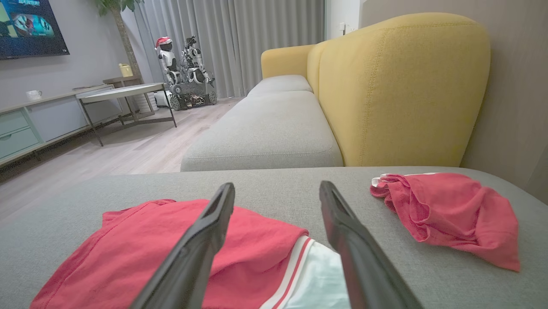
Operator: The point at (174, 71) or the garment @ (149, 248): which one is farther away from the camera?
Robot: point at (174, 71)
Operator: Please report the distance between the lens and the point at (170, 143). Report lengths in inches.
Robot: 75.5
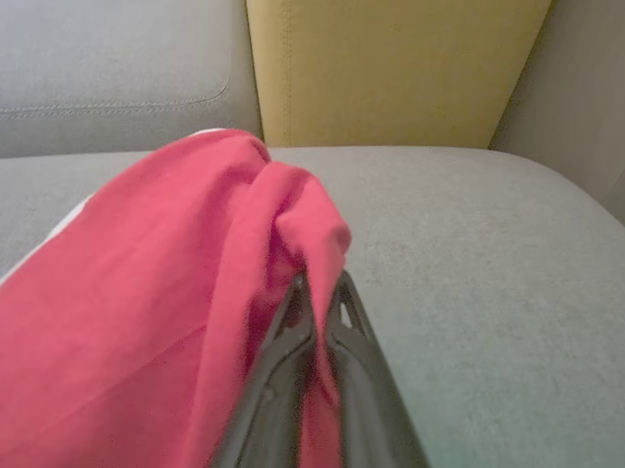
Operator: The point at (248, 120) or the point at (620, 410): which one is farther away from the camera?
Robot: point at (248, 120)
Operator: Please report the distance between the lens and the cushion @ (513, 251). Report lengths in inches.
Robot: 9.6
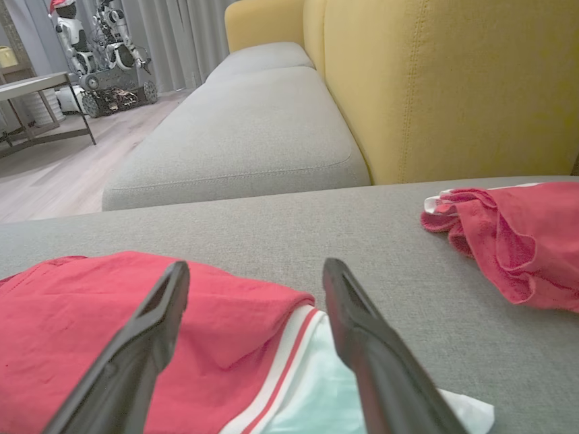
Operator: The point at (208, 417) or the yellow backrest @ (466, 69): which one is farther away from the camera?
Robot: yellow backrest @ (466, 69)
Operator: Please report the distance between the lens and the point at (124, 357). Report lengths in inches.
Robot: 2.6
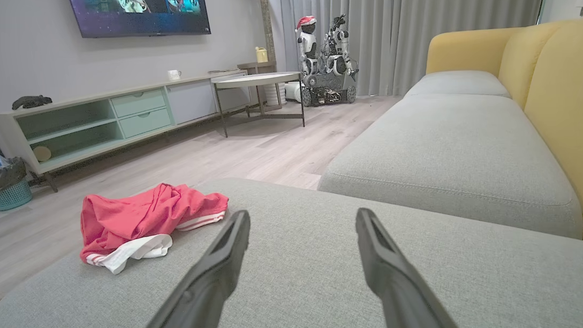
Operator: The point at (531, 117) or the point at (121, 150): which one is farther away from the camera?
Robot: point at (121, 150)
Operator: Please report the distance between the lens and the low cabinet @ (106, 116). Report lengths in inches.
Robot: 78.6
